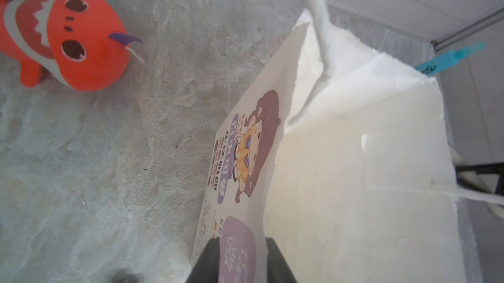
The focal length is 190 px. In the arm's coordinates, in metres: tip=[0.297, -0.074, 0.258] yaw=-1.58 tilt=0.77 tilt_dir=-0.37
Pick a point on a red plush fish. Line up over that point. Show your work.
Red plush fish: pixel (61, 30)
Spot straight below the gripper: (188, 205)
Offset right in the picture ≈ -0.168 m
Offset up in the picture ≈ 0.197 m
Picture right, in the arm's axes = (cos(yaw), sin(yaw)) = (cos(-1.58), sin(-1.58)) = (-0.009, -1.000)
Picture up, in the arm's axes = (-sin(yaw), cos(yaw)) = (1.000, -0.009)
Move = offset right · picture right + offset up · picture up = -0.168 · (-0.009, -1.000) + 0.197 · (1.000, -0.009) = (0.199, 0.166) m
New position = tip + move = (0.297, -0.074) + (0.199, 0.166) = (0.496, 0.092) m
Length of the move = √(0.199² + 0.166²) = 0.259 m
Lined up already (within 0.02 m)? 0.259 ≥ 0.02, so no
